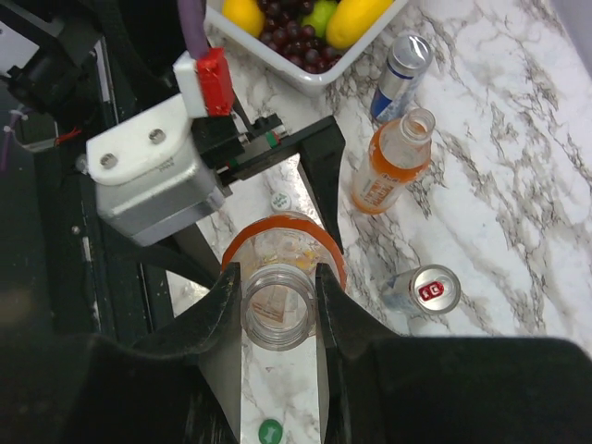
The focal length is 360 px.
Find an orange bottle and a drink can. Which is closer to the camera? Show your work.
Orange bottle: at (400, 152), depth ≈ 34.1 cm
Drink can: at (410, 57), depth ≈ 42.1 cm
Compare the depths: 34.1 < 42.1
Answer: orange bottle
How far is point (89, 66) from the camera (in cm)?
57.5
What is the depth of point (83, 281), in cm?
49.9
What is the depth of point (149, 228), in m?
0.136
